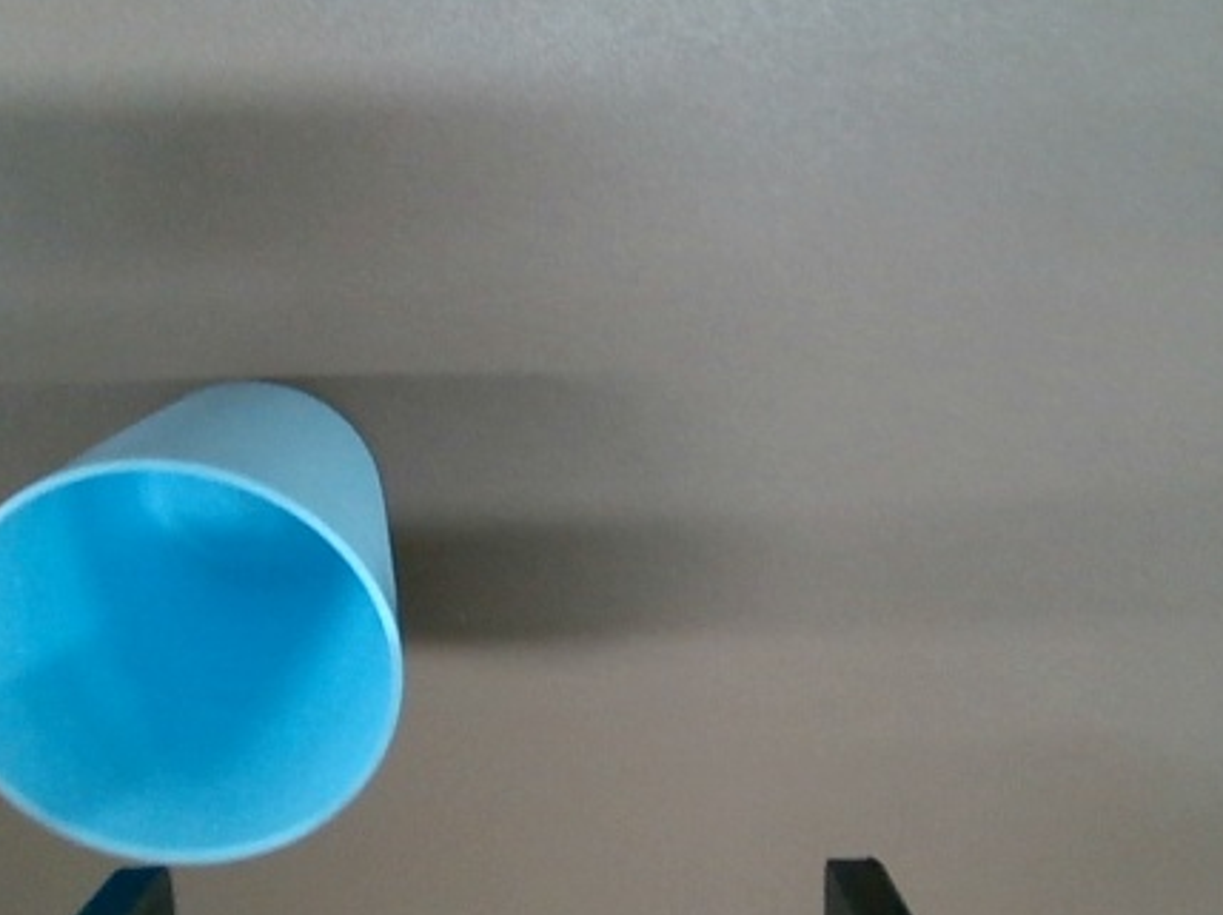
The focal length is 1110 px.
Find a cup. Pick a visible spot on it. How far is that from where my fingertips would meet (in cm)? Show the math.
Where the fingertips would meet: pixel (504, 876), depth ≈ 16.4 cm
Cup: pixel (166, 668), depth ≈ 23.4 cm
Ahead = object depth - fingertip depth = 23.4 - 16.4 = 7.0 cm
Right of the fingertips ≈ -7.7 cm
Down from the fingertips ≈ -1.8 cm
Total distance = √(ahead² + right² + down²) = √(7.0² + (-7.7)² + (-1.8)²) = 10.6 cm
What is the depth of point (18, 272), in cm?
23.2
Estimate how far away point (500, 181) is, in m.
0.232
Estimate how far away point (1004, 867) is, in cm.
31.0
